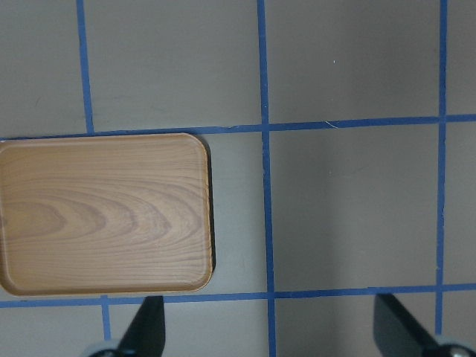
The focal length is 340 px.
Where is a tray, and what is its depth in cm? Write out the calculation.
Pixel: (105, 215)
Edge pixels: (101, 137), (106, 292)
Span in pixels = √((106 − 101)² + (292 − 137)²) = 155 px
Physical span ≈ 22.5 cm
Depth = focal length × physical span / span in pixels = 340 × 22.5 / 155 = 49.4 cm
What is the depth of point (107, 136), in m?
0.481
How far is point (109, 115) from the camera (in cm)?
47.9
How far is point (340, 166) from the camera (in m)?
0.482
